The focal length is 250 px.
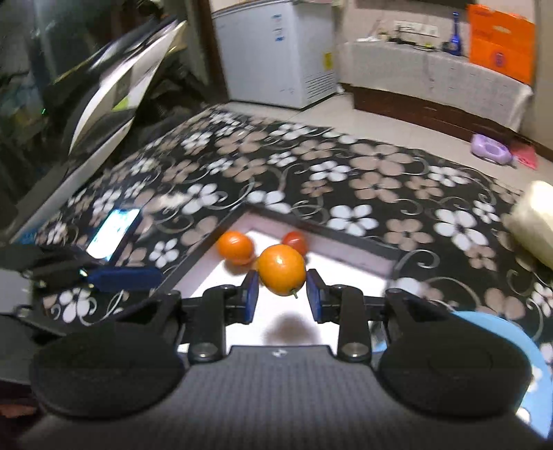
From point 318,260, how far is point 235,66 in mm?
2072

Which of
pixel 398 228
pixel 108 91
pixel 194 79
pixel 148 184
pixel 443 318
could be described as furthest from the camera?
pixel 194 79

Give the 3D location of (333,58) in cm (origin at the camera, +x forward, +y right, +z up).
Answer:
(178.9, 43.0, 125.4)

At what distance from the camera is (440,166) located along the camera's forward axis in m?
0.363

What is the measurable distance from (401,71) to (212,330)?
1.709 m

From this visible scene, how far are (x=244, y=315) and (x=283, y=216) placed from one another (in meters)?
0.178

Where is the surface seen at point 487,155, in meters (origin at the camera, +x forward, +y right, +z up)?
(1.059, 1.150, 0.322)

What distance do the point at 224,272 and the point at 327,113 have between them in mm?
1686

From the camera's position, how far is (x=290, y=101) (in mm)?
1760

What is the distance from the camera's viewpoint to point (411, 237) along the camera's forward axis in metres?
0.269

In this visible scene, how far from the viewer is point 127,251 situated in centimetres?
31.3

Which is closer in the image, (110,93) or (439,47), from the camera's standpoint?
(110,93)

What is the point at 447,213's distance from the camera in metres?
0.285

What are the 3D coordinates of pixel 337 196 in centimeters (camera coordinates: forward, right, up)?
(34.0, 7.7, 2.3)

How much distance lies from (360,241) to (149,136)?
110.8 cm

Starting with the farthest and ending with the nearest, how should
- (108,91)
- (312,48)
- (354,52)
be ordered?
(312,48)
(354,52)
(108,91)

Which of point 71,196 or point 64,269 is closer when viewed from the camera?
point 64,269

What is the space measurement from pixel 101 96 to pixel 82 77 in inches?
5.59

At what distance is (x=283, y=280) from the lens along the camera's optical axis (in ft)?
0.456

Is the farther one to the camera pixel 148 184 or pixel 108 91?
pixel 108 91

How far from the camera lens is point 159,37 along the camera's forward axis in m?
0.859

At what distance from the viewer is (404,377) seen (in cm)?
4.1

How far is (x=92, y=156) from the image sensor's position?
0.822m
